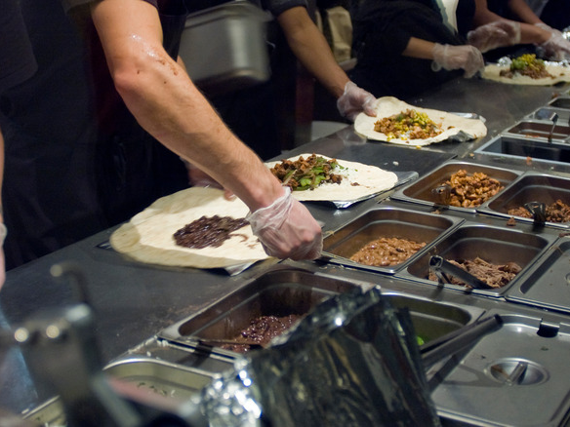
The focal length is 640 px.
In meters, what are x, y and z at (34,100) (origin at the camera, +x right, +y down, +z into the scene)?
(-0.91, -0.41, 2.29)

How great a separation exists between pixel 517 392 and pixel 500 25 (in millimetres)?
4056

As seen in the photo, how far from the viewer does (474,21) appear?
15.7 ft

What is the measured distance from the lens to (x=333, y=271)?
1.74 meters

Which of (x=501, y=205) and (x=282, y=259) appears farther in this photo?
(x=501, y=205)

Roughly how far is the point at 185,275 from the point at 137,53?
60 centimetres

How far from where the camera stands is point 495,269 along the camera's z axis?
1.86 m

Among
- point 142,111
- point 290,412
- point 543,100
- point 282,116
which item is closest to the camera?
point 290,412

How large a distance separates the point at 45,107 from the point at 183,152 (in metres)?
0.94

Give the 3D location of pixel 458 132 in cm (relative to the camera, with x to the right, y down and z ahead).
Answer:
(78, -37, 292)

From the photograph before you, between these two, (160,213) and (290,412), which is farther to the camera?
(160,213)

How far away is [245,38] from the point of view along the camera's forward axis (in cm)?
245

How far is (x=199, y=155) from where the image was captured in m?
1.66

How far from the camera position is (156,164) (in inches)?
107

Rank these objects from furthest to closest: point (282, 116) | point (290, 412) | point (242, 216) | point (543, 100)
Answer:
1. point (282, 116)
2. point (543, 100)
3. point (242, 216)
4. point (290, 412)

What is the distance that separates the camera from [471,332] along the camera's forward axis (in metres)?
1.35

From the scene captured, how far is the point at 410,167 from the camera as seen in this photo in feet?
8.56

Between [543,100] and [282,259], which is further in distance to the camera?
[543,100]

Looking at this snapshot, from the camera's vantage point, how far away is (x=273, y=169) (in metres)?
2.51

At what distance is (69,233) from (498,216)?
1.60 meters

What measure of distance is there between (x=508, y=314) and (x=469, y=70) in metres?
2.93

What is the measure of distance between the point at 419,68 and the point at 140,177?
2285mm

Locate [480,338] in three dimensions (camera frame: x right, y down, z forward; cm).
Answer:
(42, 27, 140)
